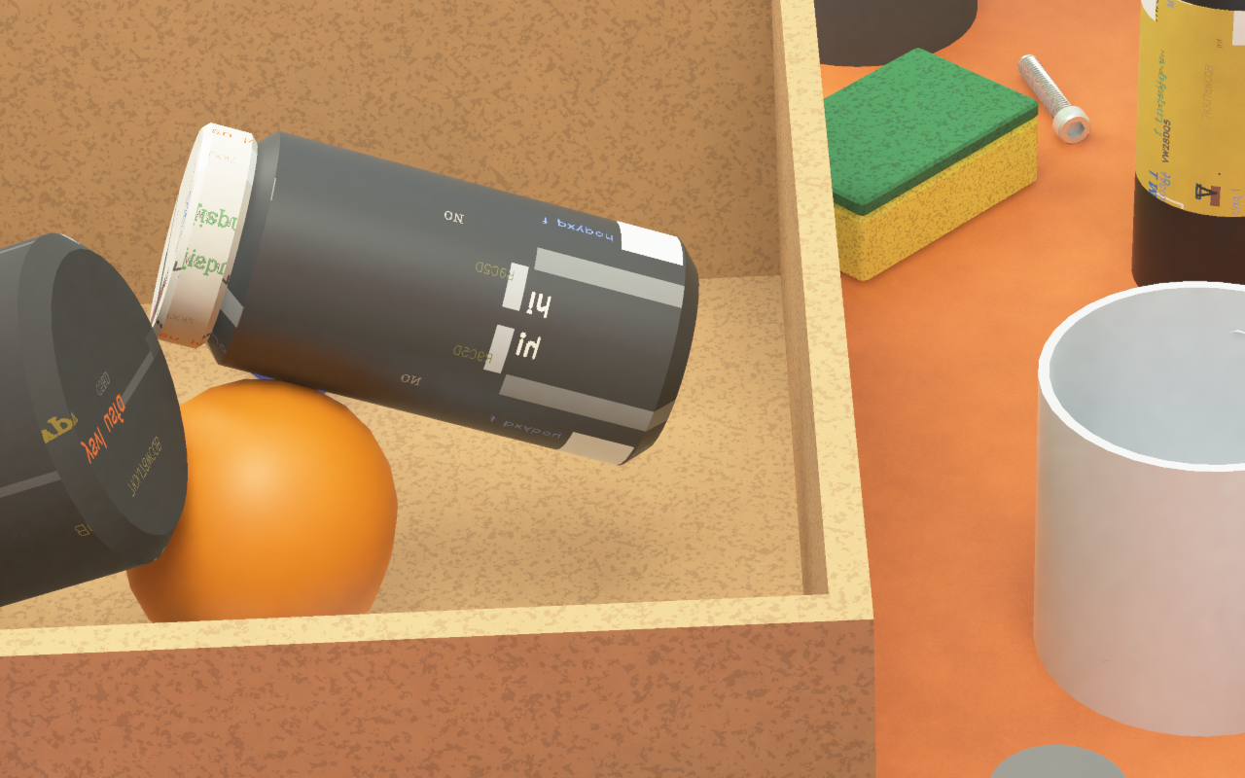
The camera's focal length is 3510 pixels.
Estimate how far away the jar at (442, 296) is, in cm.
94.5
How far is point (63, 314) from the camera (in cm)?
86.9
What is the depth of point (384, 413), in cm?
112.3
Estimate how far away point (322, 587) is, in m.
0.929
